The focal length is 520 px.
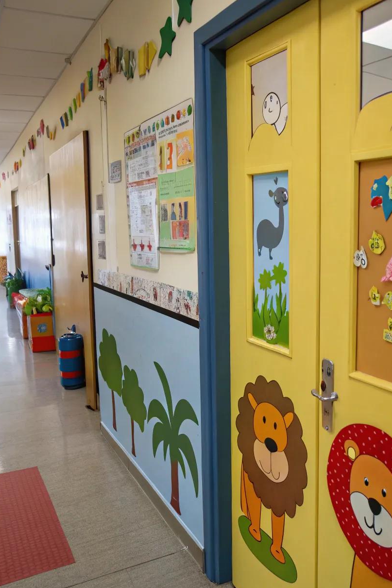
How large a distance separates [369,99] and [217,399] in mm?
1253

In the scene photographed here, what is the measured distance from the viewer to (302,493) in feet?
5.61

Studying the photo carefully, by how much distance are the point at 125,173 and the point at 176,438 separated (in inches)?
59.0

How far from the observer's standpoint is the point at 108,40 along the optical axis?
123 inches

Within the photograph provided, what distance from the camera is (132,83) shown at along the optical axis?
9.10 feet

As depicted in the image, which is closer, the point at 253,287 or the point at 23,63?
the point at 253,287

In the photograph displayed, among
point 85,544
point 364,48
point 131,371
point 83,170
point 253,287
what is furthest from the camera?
point 83,170

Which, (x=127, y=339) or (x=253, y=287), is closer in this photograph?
(x=253, y=287)

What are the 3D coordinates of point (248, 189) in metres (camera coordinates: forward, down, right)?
(1.88, -0.38, 0.19)

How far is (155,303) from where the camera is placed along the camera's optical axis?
2617mm

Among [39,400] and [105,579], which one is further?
[39,400]

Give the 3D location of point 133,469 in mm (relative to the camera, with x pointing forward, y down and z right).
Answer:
(3120, 1059, -377)

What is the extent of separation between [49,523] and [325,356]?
1878 millimetres

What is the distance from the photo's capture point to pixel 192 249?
7.12 ft

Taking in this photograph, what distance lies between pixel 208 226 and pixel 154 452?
1383mm

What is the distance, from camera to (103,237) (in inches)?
139

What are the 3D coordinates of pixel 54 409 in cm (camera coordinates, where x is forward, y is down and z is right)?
(432, 96, -118)

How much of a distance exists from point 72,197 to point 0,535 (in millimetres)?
2580

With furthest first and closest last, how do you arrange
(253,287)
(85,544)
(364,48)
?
(85,544) > (253,287) > (364,48)

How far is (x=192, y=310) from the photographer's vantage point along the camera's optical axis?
2194 millimetres

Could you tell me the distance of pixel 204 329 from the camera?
2.07 metres

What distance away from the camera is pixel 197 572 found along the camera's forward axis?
2267 mm

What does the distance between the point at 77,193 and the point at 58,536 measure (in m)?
2.48
